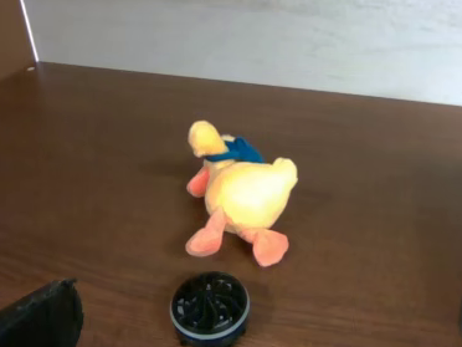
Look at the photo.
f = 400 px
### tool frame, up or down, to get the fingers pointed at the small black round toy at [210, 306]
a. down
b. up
a.

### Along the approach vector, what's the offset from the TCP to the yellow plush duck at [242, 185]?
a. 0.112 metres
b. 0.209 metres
b.

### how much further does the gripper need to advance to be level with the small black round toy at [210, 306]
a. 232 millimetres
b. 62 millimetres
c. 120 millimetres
c.

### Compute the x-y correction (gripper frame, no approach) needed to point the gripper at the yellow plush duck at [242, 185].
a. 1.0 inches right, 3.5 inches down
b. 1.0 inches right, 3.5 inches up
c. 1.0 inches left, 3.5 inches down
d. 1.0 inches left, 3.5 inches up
c.

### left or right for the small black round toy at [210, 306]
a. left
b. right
a.

